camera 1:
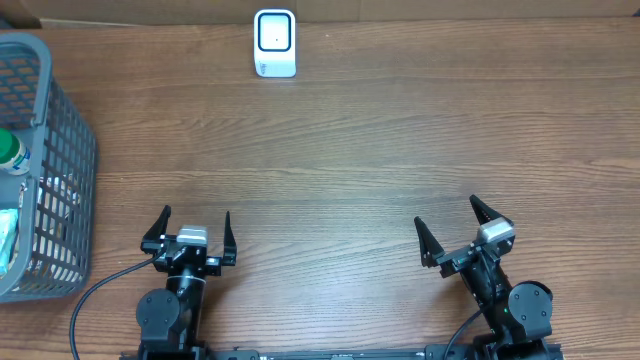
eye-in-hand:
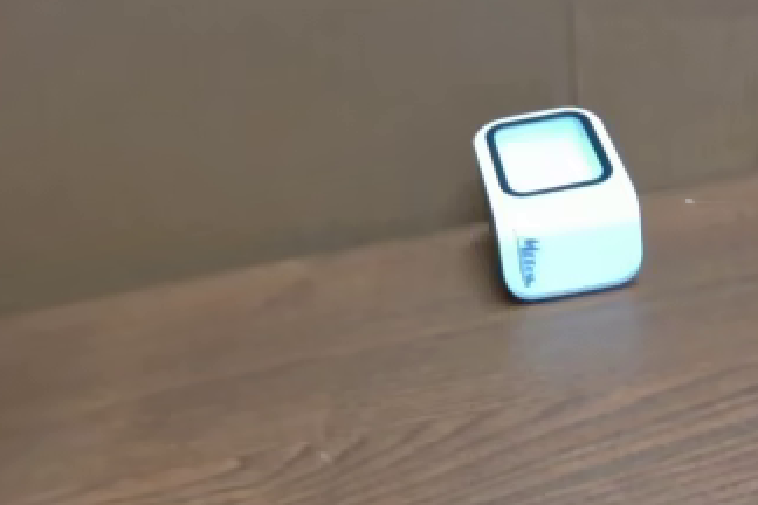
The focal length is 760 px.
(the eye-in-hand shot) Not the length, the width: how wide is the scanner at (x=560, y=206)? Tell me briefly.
Around 0.091 m, I'd say.
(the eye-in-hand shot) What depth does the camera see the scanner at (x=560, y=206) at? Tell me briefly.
About 0.472 m.
